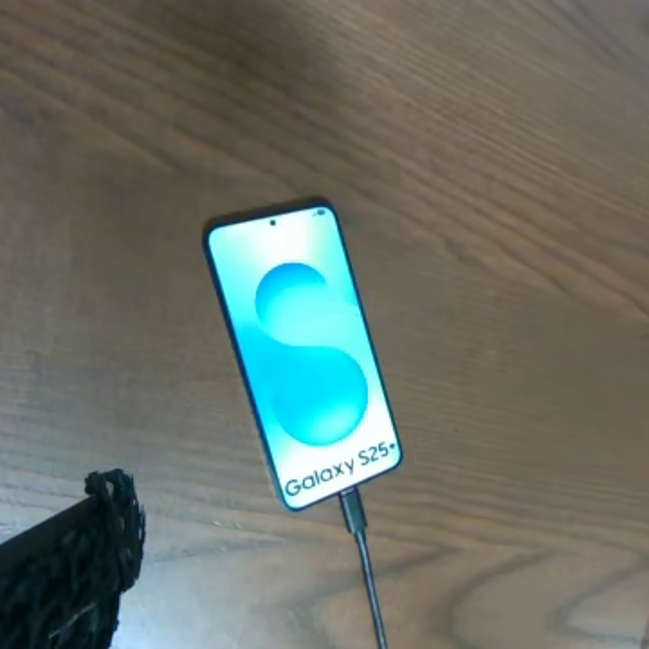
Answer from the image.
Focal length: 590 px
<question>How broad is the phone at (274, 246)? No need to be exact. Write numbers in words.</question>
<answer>Seven centimetres.</answer>
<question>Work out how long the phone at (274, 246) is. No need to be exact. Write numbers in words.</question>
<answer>Sixteen centimetres.</answer>
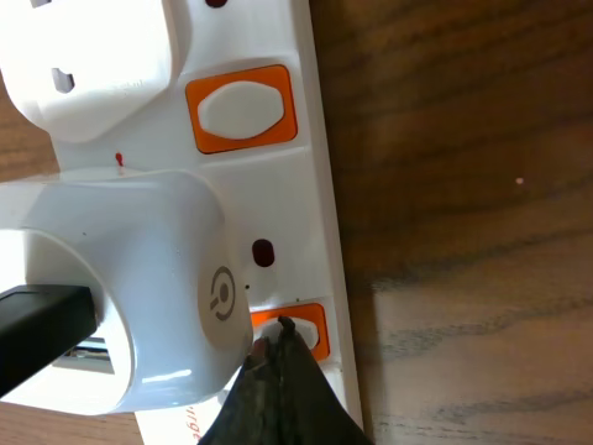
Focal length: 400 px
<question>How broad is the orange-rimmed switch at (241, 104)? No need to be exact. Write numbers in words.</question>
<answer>Two centimetres.</answer>
